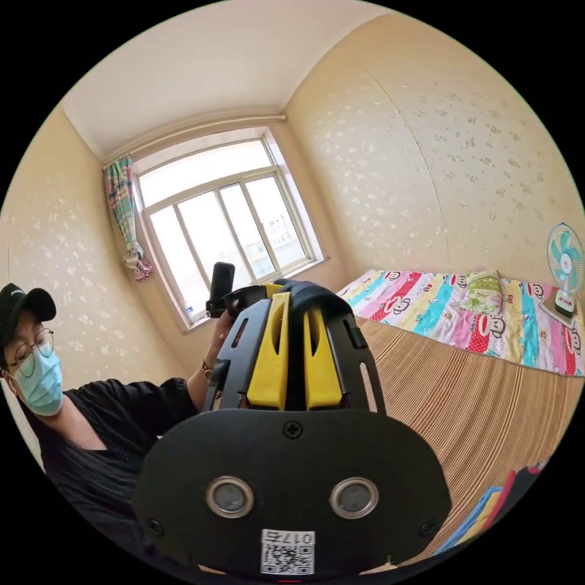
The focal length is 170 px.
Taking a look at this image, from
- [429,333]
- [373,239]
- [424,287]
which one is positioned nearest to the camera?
[429,333]

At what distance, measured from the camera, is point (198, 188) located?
1560mm

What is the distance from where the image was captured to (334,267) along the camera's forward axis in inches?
83.54

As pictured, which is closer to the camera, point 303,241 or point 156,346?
point 156,346

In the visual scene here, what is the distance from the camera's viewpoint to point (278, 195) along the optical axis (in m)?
1.981

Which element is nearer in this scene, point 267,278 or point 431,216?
point 431,216

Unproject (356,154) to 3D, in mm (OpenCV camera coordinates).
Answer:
(598, -1387, 1228)

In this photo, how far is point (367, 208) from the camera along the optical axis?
4.894ft

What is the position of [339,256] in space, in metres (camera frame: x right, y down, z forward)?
(0.595, -0.553, 2.136)

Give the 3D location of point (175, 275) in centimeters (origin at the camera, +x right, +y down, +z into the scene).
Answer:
(-130.2, -26.3, 161.8)

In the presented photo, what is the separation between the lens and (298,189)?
182.5 centimetres

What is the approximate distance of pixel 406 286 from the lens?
4.029ft

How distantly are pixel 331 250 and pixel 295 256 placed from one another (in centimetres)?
46.7

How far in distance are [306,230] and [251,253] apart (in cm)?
75.4

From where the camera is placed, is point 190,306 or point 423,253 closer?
point 423,253

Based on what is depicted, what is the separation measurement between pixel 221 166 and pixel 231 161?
0.484 feet

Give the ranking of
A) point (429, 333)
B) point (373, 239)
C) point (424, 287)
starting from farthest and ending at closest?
point (373, 239)
point (424, 287)
point (429, 333)

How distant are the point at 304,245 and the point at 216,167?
1.521 metres

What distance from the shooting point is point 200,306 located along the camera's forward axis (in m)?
1.778

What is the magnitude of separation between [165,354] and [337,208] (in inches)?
95.44

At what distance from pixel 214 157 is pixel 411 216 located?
2.267m

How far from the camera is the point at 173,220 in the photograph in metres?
1.524

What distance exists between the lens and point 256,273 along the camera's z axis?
199.2cm
